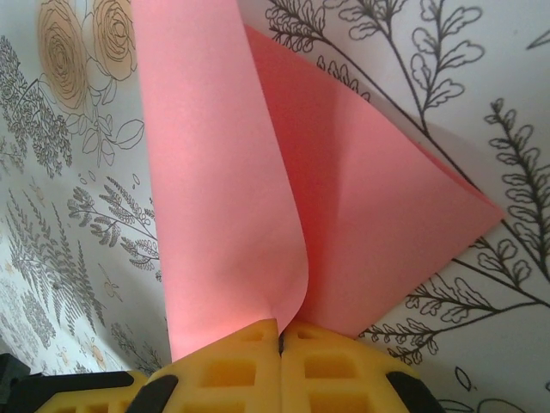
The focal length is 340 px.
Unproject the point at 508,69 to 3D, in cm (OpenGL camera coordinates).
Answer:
(3.4, 2.0, -4.9)

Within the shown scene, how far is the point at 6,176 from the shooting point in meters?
0.22

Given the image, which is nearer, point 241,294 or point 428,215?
point 428,215

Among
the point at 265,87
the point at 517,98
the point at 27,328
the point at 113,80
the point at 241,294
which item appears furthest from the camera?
the point at 27,328

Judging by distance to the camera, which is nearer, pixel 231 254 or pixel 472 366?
pixel 472 366

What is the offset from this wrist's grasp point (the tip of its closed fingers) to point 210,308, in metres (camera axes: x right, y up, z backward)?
(-0.021, 0.006, -0.005)

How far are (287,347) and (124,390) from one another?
91mm

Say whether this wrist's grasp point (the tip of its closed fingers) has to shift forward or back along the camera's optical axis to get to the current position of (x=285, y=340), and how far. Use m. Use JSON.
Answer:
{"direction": "back", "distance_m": 0.017}

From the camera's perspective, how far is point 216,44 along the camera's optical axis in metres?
0.07

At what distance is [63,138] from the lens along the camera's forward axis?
148 millimetres

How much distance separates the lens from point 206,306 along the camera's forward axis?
0.10 m

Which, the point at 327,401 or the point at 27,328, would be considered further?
the point at 27,328

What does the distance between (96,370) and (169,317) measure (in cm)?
14.5

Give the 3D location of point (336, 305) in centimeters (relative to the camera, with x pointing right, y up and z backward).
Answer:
(1.4, -2.3, -7.7)

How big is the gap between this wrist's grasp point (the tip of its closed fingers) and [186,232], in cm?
3.9

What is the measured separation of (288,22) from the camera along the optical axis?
0.07m

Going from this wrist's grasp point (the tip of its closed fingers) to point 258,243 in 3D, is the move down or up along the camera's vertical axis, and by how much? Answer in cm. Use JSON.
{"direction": "up", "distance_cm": 2.7}

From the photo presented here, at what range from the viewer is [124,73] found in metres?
0.11

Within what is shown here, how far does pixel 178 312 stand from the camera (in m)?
0.11

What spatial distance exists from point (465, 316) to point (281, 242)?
0.04 metres

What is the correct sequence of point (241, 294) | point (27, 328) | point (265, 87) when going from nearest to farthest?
point (265, 87) → point (241, 294) → point (27, 328)

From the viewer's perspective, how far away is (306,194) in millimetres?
73

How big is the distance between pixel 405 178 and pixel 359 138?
11mm

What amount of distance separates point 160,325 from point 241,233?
0.266ft

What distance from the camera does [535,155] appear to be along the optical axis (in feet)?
0.16

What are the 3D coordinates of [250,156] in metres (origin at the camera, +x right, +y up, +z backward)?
(-0.006, 0.011, -0.076)

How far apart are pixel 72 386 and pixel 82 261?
70 mm
